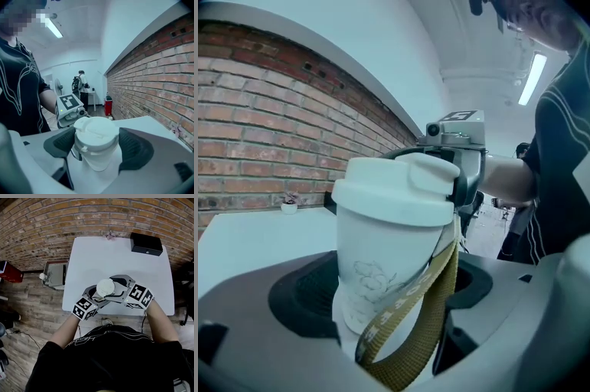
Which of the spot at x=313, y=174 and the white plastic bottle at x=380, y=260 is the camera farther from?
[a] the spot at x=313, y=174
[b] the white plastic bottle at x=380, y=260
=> a
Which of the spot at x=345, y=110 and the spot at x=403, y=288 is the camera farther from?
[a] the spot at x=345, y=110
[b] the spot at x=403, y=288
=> a
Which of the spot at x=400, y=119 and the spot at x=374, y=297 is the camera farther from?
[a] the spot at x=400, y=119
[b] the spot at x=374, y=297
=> a
